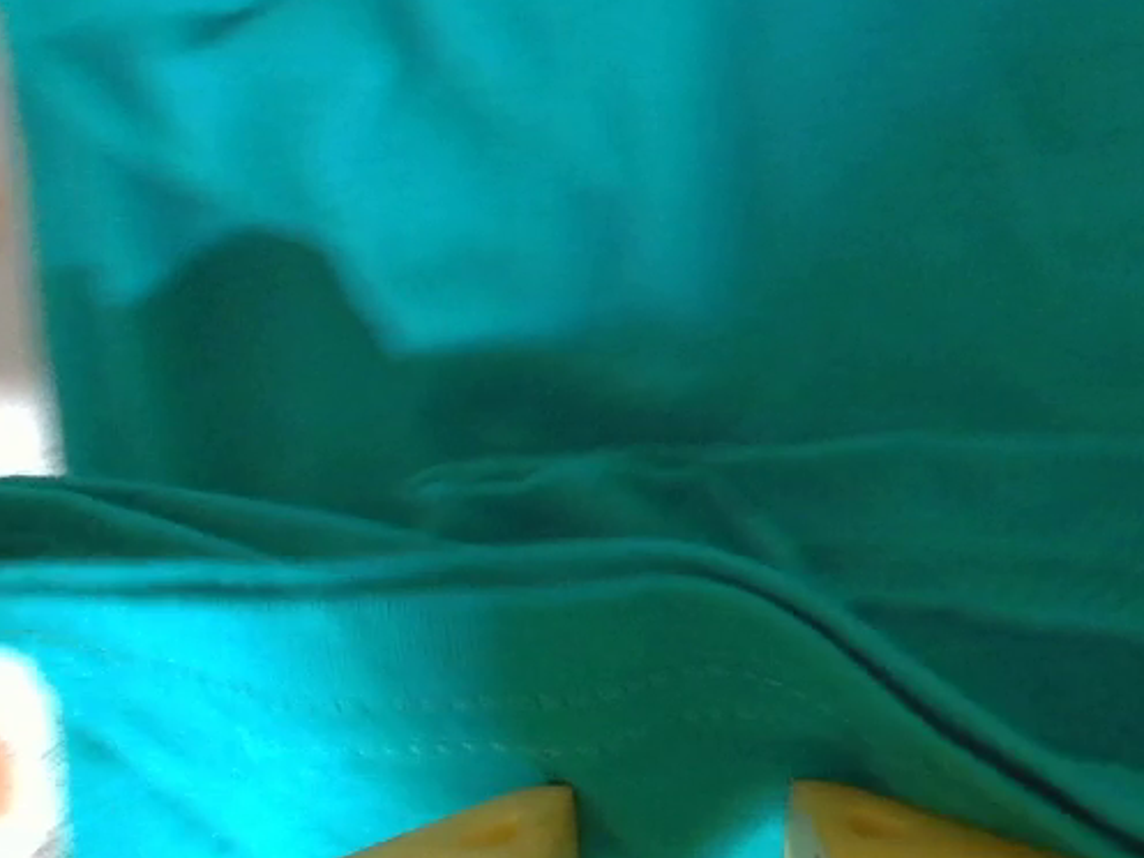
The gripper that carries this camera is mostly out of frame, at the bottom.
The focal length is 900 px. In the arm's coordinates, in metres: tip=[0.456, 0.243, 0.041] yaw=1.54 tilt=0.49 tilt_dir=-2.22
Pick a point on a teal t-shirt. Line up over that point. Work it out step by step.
Teal t-shirt: at (676, 372)
Where the gripper would land: (682, 824)
Gap right in the image: about -0.005 m
Gap up in the image: about 0.046 m
Image right, in the arm's axes = (cos(yaw), sin(yaw)) = (cos(1.54), sin(1.54)) = (0.031, 1.000)
Image up, in the arm's axes = (-sin(yaw), cos(yaw)) = (-1.000, 0.031)
Move = gap right * image right + gap up * image up = -0.005 * (0.031, 1.000) + 0.046 * (-1.000, 0.031) = (-0.046, -0.004) m
Goal = tip + move = (0.456, 0.243) + (-0.046, -0.004) = (0.410, 0.239) m
Length of the move = sqrt((-0.046)^2 + (-0.004)^2) = 0.046 m
Already lined up (within 0.02 m)? 0.046 >= 0.02, so no
